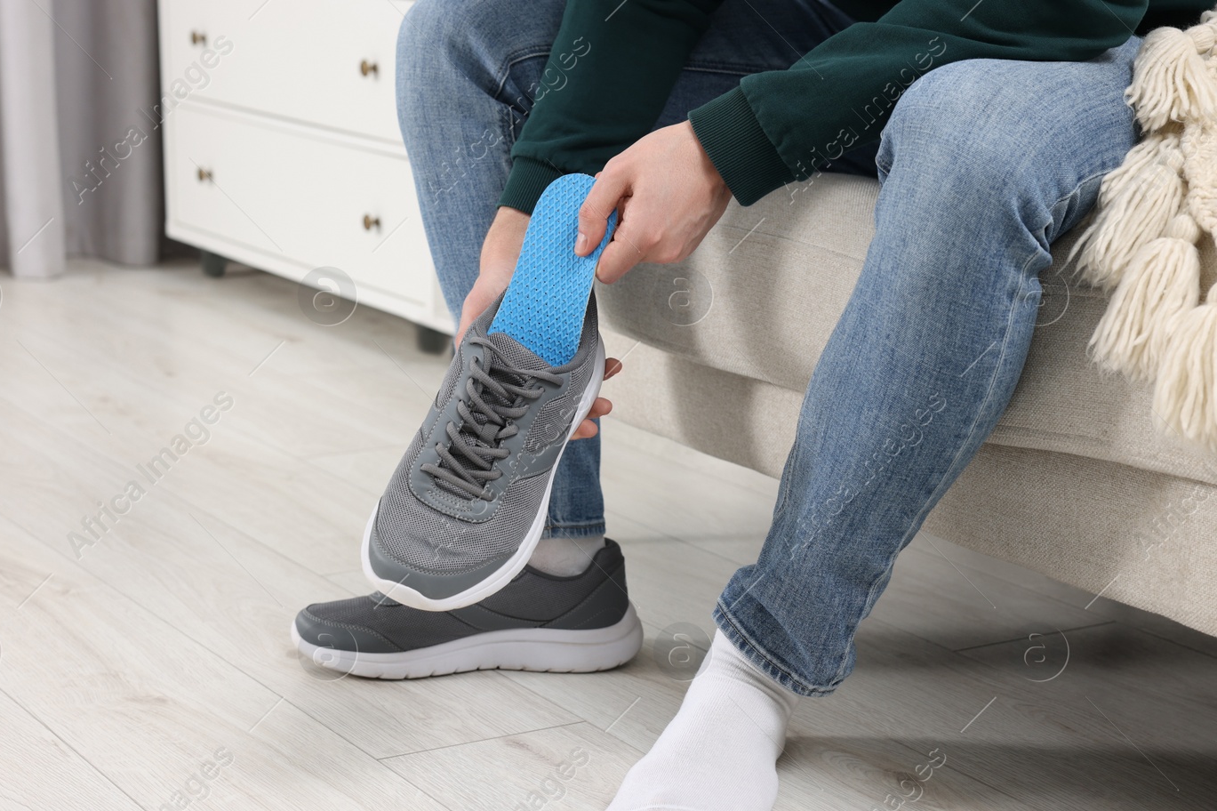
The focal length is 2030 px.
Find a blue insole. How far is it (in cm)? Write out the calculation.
Position in the image: (552, 275)
Edge pixels: (536, 355), (572, 175)
Size in pixels = √((572 − 536)² + (355 − 175)²) = 184 px
True size ≈ 14.3 cm
Depth = focal length × true size / size in pixels = 2030 × 14.3 / 184 = 157.8 cm
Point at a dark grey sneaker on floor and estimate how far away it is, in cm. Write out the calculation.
Position in the image: (482, 629)
Edge pixels: (297, 643), (636, 614)
Size in pixels = √((636 − 297)² + (643 − 614)²) = 340 px
True size ≈ 30.1 cm
Depth = focal length × true size / size in pixels = 2030 × 30.1 / 340 = 179.7 cm
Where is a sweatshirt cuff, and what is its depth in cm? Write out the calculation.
Position in the image: (740, 147)
Edge pixels: (709, 101), (768, 191)
Size in pixels = √((768 − 709)² + (191 − 101)²) = 108 px
True size ≈ 8.2 cm
Depth = focal length × true size / size in pixels = 2030 × 8.2 / 108 = 154.1 cm
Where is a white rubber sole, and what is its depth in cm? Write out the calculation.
Position in the image: (492, 652)
Edge pixels: (310, 661), (643, 640)
Size in pixels = √((643 − 310)² + (661 − 640)²) = 334 px
True size ≈ 29.6 cm
Depth = focal length × true size / size in pixels = 2030 × 29.6 / 334 = 179.9 cm
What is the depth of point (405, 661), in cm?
177.4
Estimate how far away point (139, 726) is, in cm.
167.3
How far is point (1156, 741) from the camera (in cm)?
174.0
